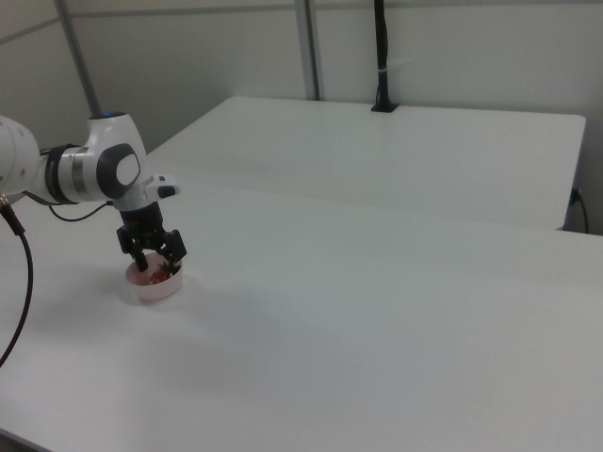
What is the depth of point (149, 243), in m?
1.141
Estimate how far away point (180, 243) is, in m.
1.144
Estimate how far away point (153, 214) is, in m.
1.115
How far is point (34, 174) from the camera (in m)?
0.778
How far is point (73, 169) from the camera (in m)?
0.956
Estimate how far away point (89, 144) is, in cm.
97.8
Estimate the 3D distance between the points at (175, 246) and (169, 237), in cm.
2.4
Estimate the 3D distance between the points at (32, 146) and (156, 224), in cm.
38.1
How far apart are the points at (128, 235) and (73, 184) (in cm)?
24.1
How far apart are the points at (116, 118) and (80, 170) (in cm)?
12.2
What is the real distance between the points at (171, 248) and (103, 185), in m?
0.219
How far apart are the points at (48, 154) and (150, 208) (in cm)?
20.8
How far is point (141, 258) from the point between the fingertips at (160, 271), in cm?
5.0
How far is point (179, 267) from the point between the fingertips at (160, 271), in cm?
5.8
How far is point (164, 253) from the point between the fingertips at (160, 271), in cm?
7.3
